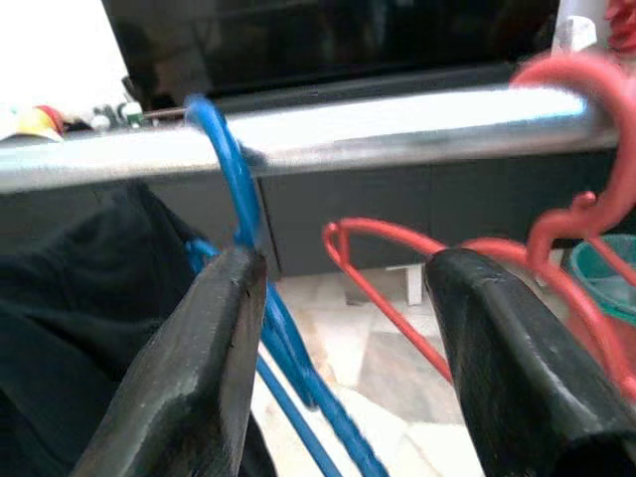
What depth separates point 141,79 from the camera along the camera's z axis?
3.268ft

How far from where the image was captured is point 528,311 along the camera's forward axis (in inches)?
2.60

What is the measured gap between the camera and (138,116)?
1.089m

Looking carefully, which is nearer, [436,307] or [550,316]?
[550,316]

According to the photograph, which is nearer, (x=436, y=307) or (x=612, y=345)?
(x=436, y=307)

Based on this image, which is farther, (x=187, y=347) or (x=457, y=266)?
(x=457, y=266)

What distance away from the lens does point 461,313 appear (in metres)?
0.079

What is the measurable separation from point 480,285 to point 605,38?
1.212m

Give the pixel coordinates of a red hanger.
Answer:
[387,306]

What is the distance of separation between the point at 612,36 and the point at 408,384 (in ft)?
3.059

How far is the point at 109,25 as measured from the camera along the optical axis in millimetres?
1029

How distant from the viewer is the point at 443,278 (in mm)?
89

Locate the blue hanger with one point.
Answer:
(243, 202)

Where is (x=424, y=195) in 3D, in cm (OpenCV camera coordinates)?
(22.7, -8.8, 88.2)

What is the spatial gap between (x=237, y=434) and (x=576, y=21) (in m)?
1.117

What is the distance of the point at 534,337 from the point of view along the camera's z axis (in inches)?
2.42

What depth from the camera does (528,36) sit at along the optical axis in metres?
0.962

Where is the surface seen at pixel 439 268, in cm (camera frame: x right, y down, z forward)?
(2.7, 0.8, 9.2)

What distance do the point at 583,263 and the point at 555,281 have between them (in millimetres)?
861
